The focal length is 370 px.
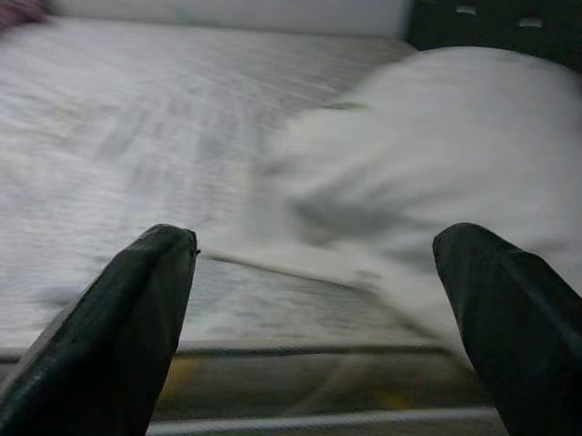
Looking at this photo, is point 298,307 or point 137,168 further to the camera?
point 137,168

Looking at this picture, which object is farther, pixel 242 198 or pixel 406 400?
pixel 242 198

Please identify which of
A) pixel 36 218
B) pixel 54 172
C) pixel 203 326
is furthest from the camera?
pixel 54 172

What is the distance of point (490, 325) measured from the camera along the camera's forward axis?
7.8cm

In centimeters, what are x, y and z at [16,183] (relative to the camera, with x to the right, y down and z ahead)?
(-35.2, -4.1, 47.3)

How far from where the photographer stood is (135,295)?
0.212 feet

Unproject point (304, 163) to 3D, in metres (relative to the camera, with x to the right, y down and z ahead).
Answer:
(0.013, -0.051, 0.371)

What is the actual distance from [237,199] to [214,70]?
55.9 centimetres

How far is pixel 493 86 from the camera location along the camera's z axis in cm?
39.0

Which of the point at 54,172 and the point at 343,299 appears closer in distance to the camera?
the point at 343,299

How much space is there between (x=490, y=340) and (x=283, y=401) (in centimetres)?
27.3

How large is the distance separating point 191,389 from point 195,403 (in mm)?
14

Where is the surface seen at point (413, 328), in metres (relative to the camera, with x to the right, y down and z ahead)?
(0.109, 0.101, 0.328)

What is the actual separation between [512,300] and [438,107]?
1.089 ft

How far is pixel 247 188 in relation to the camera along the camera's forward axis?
0.49 m

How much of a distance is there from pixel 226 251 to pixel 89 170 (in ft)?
0.87

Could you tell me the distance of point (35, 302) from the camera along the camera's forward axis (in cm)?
32.6

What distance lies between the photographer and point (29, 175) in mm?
488

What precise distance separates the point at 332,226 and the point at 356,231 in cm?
2.5

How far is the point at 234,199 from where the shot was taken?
46.7 cm

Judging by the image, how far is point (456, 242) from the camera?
0.308 feet

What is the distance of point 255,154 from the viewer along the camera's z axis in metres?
0.57

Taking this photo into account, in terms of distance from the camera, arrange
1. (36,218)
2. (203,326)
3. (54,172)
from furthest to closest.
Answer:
1. (54,172)
2. (36,218)
3. (203,326)
